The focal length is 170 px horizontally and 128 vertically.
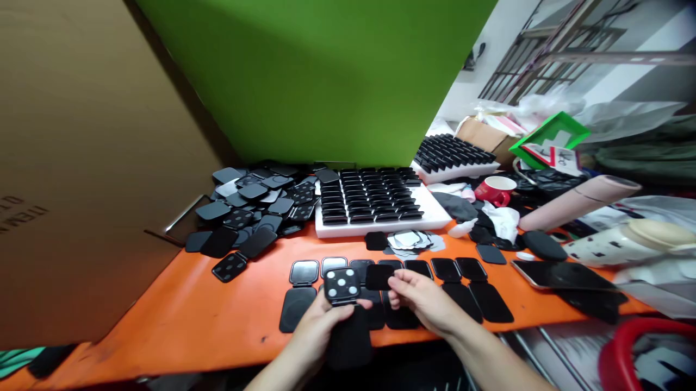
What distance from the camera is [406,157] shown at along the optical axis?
0.609 m

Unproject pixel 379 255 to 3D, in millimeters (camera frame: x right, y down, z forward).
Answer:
(65, 194, 408)

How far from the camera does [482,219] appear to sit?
1.686ft

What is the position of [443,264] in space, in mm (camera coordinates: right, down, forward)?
(215, 220, 401)

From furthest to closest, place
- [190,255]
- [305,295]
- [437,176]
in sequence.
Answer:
[437,176] → [190,255] → [305,295]

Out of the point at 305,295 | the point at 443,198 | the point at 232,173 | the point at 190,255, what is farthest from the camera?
the point at 443,198

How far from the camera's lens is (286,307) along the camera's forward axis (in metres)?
0.313

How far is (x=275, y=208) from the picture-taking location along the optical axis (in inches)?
17.38

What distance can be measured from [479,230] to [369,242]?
0.326 m

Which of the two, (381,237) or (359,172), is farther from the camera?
(359,172)

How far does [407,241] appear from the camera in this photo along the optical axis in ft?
1.399

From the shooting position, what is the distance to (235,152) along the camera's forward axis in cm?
56.4

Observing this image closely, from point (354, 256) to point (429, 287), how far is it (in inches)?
7.18

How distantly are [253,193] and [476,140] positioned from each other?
0.890 metres

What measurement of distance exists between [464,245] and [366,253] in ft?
0.867

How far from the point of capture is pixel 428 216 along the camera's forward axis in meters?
0.456

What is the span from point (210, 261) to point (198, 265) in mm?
22

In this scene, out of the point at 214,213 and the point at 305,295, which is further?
the point at 214,213

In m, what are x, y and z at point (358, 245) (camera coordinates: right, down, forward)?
(0.016, 0.171, 0.430)

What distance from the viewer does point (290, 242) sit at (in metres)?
0.424

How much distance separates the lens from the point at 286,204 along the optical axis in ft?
1.481

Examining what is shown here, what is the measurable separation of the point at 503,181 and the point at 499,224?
182mm
